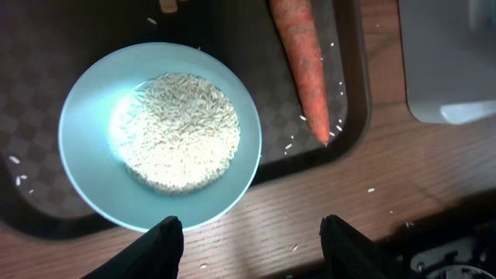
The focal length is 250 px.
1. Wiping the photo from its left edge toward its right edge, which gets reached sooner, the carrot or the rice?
The rice
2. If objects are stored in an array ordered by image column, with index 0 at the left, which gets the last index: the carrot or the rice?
The carrot
